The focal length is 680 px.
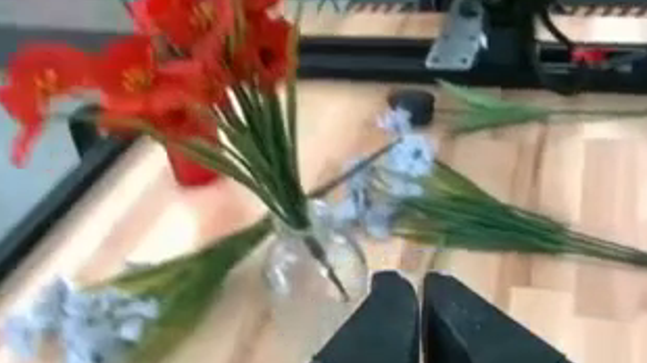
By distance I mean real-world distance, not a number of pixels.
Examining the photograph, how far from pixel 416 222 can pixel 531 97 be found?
0.718ft

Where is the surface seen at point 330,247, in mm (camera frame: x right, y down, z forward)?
(5, 37, 386)

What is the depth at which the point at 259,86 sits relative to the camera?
0.935 ft

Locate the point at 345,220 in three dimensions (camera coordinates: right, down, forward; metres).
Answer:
(0.018, 0.031, 0.551)

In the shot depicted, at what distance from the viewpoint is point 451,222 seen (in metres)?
0.53

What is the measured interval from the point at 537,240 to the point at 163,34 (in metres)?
0.35

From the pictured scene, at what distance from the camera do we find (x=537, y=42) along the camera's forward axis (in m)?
0.71

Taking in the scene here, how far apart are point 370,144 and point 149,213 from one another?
21.5 cm

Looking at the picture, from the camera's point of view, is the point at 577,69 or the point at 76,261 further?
the point at 577,69

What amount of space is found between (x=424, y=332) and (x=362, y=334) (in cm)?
1.3

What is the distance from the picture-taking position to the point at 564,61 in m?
0.70

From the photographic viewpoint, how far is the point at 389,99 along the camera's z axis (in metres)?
0.66

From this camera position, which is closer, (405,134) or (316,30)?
(405,134)

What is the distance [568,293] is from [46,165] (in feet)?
7.31

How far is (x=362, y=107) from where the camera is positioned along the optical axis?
0.71 m

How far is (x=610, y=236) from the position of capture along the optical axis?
50.7 cm

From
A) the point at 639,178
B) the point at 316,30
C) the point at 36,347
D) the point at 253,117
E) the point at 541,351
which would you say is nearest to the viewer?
the point at 541,351

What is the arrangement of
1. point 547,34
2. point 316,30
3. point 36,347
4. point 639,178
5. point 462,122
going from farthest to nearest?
point 316,30, point 547,34, point 462,122, point 639,178, point 36,347

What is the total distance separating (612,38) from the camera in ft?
2.41

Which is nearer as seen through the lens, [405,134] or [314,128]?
[405,134]

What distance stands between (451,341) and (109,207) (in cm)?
59.7

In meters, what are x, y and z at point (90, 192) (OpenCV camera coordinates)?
(-0.223, 0.011, 0.661)

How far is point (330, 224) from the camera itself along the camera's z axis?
39.1 cm
